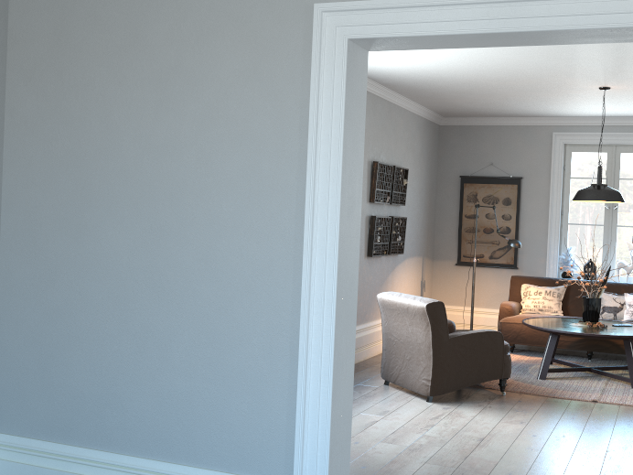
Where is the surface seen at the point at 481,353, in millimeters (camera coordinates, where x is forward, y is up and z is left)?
(6406, -926, -1316)

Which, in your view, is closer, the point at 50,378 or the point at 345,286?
the point at 345,286

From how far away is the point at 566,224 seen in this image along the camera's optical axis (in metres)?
9.71

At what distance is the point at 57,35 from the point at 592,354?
660 centimetres

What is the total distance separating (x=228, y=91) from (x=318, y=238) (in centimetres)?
71

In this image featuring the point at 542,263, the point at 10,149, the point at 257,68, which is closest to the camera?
the point at 257,68

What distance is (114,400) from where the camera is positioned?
138 inches

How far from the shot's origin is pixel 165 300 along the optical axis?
11.1 ft

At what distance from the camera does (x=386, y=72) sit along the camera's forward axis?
7345 millimetres

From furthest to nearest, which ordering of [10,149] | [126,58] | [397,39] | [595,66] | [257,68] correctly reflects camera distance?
[595,66] → [10,149] → [126,58] → [257,68] → [397,39]

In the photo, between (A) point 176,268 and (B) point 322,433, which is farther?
(A) point 176,268

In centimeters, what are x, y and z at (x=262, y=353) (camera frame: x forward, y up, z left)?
(321, -46, 21)

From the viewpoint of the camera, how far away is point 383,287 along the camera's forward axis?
8.63 meters

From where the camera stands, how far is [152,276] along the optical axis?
3.42 metres

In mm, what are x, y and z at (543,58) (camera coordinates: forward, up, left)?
(6343, 1422, -1802)

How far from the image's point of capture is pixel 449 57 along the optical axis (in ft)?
21.4

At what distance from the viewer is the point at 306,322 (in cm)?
309

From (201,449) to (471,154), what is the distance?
24.5ft

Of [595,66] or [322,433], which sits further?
[595,66]

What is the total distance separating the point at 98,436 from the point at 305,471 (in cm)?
99

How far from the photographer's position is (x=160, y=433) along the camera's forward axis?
341 cm

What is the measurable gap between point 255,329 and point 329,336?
325 mm

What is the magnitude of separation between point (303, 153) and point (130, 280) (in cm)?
95
